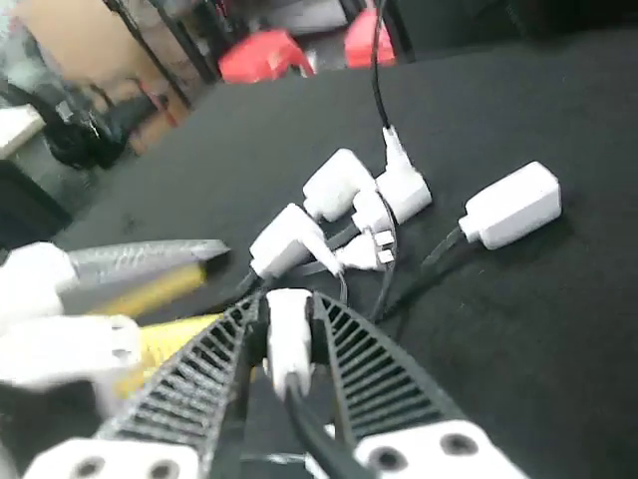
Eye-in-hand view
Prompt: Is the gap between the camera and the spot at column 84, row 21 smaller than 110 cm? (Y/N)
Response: N.

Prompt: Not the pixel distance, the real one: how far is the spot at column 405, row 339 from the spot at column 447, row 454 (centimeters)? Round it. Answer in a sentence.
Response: The estimated distance from the spot at column 447, row 454 to the spot at column 405, row 339 is 19 cm.

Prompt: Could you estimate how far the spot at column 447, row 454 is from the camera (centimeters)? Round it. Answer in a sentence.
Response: Judging by eye, the spot at column 447, row 454 is 7 cm from the camera.

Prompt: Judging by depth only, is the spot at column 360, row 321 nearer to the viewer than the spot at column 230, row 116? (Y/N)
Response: Y.

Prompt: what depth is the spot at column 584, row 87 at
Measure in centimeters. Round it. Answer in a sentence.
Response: Seen from the camera, the spot at column 584, row 87 lies at a depth of 32 cm.

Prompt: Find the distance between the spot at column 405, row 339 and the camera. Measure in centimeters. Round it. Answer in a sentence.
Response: The spot at column 405, row 339 is at a depth of 26 cm.

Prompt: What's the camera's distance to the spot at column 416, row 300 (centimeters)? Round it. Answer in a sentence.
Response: The spot at column 416, row 300 appears at a camera distance of 27 cm.

